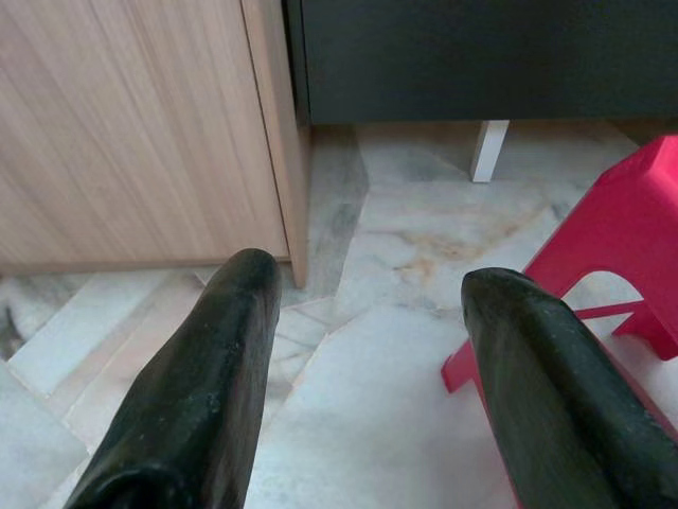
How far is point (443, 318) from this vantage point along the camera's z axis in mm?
718

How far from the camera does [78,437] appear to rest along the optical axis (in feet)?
1.993

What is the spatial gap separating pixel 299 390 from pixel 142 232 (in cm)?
33.2

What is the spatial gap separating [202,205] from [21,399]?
407 mm

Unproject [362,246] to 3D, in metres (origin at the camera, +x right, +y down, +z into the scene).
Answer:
(0.040, -0.015, 0.822)

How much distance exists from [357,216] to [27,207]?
1.783ft

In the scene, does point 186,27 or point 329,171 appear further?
point 329,171

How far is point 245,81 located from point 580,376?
45.6cm

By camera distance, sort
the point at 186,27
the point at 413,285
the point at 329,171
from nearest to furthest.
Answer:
the point at 186,27, the point at 413,285, the point at 329,171

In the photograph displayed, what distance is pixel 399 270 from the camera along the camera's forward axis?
783mm

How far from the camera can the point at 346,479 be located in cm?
56.6

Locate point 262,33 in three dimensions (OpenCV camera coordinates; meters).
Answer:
(-0.078, -0.216, 0.418)

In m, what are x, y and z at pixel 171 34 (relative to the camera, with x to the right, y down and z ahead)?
(-0.164, -0.211, 0.411)

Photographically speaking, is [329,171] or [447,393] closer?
[447,393]

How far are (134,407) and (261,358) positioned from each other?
26 mm

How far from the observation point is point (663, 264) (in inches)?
10.43

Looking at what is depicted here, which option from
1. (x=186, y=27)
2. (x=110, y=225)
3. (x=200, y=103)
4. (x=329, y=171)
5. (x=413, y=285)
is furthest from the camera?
(x=329, y=171)

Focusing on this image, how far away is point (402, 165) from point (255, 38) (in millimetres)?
592

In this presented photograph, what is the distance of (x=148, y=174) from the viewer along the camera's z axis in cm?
54.9

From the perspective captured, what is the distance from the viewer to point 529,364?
0.230 feet

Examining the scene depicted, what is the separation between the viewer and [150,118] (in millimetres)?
484

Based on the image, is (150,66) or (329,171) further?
(329,171)

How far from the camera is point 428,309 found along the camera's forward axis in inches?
28.75
